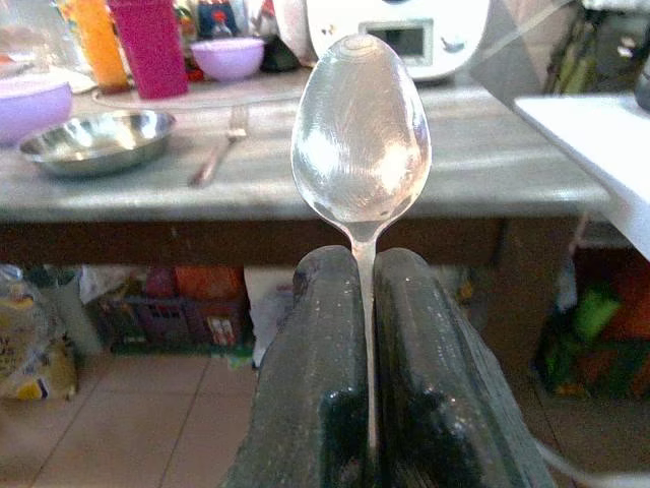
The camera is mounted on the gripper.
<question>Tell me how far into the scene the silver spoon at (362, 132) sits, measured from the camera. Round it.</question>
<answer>5 inches</answer>
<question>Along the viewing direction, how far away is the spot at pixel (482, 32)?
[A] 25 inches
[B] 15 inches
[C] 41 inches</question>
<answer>[A] 25 inches</answer>
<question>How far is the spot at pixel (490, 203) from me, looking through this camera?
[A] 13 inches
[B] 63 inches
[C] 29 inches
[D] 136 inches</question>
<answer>[A] 13 inches</answer>
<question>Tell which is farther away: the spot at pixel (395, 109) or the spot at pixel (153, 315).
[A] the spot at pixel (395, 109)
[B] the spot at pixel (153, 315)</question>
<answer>[B] the spot at pixel (153, 315)</answer>
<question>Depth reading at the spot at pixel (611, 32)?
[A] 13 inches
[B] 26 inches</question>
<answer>[B] 26 inches</answer>
